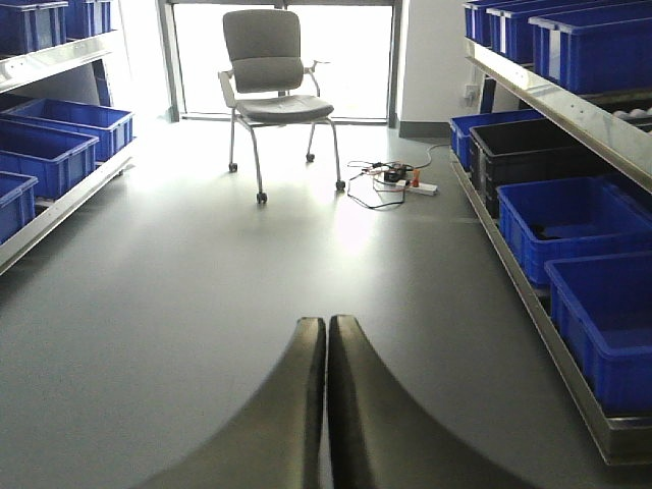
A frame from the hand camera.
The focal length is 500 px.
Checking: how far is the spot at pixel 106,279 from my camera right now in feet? 6.3 ft
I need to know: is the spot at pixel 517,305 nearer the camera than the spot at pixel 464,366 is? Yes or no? No
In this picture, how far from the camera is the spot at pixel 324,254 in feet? 6.9 ft
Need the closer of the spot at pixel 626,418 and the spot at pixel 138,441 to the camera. The spot at pixel 626,418
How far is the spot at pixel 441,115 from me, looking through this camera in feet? 11.7 ft
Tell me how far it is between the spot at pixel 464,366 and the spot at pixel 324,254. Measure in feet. 2.6 ft
